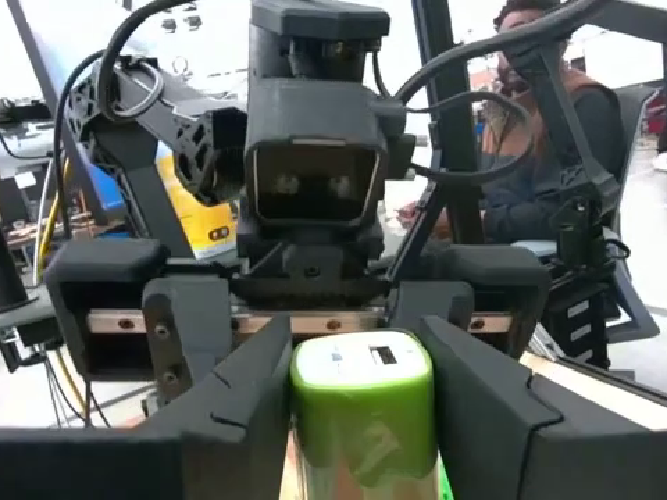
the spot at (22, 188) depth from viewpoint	150.9 inches
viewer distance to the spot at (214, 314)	5.8 inches
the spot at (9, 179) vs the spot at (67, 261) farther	the spot at (9, 179)
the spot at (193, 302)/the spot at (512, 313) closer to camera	the spot at (193, 302)
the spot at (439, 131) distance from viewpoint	21.6 inches
